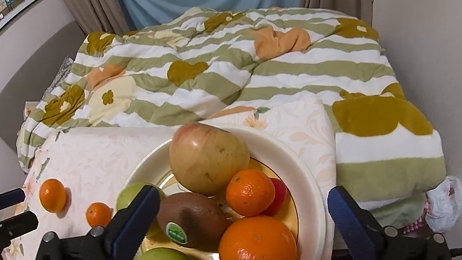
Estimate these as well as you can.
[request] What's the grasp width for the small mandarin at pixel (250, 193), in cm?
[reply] about 3.3 cm
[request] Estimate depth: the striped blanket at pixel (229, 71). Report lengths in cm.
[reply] about 57.0 cm
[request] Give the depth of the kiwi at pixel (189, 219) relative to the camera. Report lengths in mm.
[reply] about 128 mm
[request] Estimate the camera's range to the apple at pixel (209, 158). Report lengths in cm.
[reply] about 14.6 cm
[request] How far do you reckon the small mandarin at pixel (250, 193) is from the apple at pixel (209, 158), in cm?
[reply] about 3.9 cm
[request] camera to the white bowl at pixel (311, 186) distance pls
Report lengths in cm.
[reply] about 15.1 cm
